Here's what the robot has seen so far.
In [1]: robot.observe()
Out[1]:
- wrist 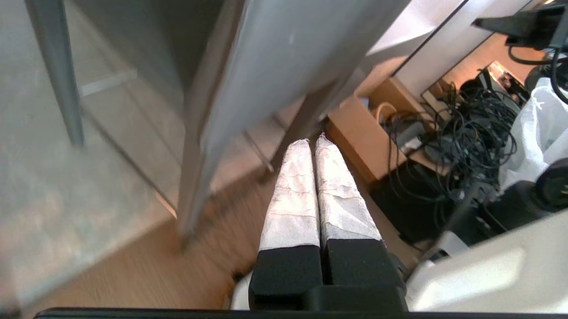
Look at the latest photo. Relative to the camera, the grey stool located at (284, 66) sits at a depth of 289 mm.
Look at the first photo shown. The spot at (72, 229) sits 701 mm from the camera.
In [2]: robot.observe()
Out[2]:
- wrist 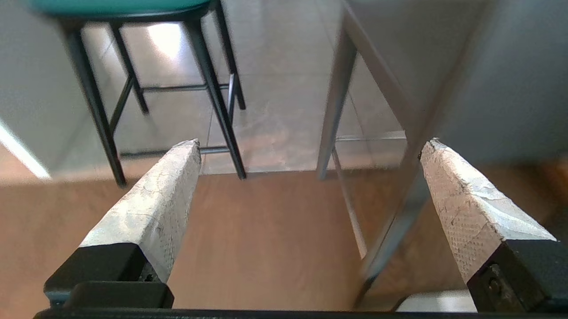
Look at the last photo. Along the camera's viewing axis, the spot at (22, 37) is 857 mm out.
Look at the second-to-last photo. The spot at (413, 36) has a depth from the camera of 1002 mm.
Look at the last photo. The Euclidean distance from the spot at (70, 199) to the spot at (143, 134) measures 327 mm.
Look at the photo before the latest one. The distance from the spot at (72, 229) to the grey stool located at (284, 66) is 715 mm.
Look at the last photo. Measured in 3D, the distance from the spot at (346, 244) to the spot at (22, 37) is 1138 mm.
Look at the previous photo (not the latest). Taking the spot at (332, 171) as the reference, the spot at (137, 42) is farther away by 234 mm.
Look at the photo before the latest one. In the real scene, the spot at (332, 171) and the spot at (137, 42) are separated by 336 mm, point to point.
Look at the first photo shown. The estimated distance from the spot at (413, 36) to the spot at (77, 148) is 1118 mm.
